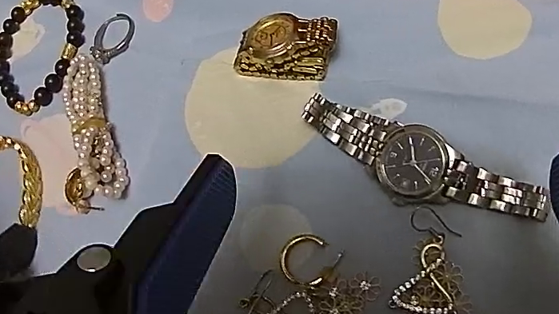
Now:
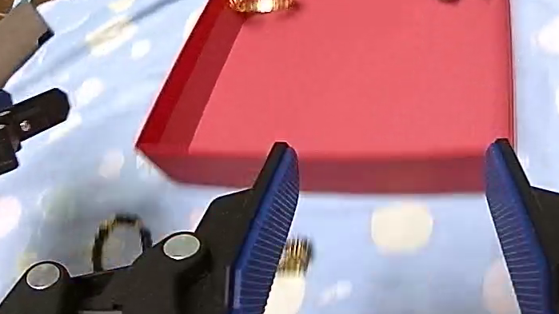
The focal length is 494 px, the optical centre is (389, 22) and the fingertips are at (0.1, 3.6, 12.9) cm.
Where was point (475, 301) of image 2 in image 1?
out of view
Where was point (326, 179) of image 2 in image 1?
out of view
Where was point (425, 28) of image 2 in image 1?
out of view
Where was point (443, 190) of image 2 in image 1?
out of view
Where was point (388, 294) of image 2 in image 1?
[468, 121]
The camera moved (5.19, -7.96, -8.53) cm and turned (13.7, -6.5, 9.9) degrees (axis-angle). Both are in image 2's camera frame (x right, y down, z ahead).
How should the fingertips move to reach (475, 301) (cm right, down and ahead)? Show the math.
Same point in image 1: out of view, so can't triangulate
Depth ≈ 21.6 cm
Right of the camera ≈ 4.3 cm
Down from the camera ≈ 14.0 cm
Offset = (right, down, depth) − fingertips = (4.3, 14.0, 21.6) − (0.1, 3.6, 12.9) = (4.2, 10.4, 8.7) cm
Is that point where the fingertips would close? no
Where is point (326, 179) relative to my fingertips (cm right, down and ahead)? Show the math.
Same point in image 1: out of view, so can't triangulate
Depth ≈ 26.8 cm
Right of the camera ≈ -3.5 cm
Down from the camera ≈ 8.9 cm
Offset = (right, down, depth) − fingertips = (-3.5, 8.9, 26.8) − (0.1, 3.6, 12.9) = (-3.6, 5.3, 13.9) cm
Is that point where the fingertips would close? no
